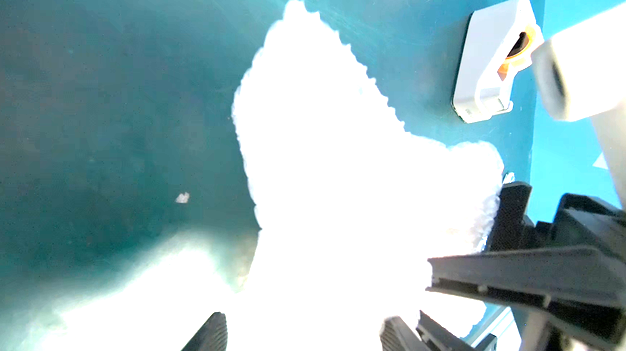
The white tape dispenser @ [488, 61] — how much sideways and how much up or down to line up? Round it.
right 19cm, up 6cm
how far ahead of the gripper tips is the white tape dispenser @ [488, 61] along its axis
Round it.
21cm
